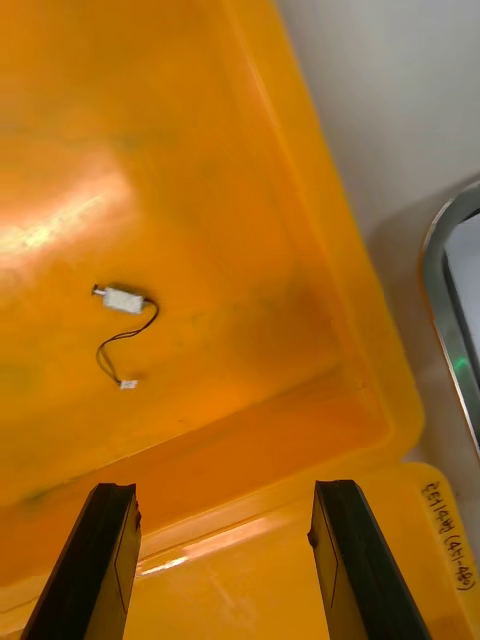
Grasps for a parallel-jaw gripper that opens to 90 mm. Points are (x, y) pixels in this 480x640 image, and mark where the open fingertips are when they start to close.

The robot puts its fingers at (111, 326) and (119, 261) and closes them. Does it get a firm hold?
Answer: Yes

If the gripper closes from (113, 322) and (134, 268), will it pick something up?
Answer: Yes

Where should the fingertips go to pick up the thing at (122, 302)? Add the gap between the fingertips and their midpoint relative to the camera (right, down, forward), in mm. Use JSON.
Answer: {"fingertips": [[113, 322], [127, 268]], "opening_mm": 33, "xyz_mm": [-62, -8, 221]}

